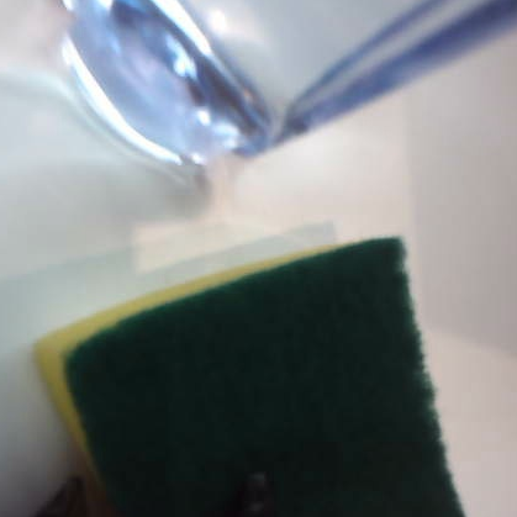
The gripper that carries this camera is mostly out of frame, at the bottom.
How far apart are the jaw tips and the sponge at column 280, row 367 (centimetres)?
3.2

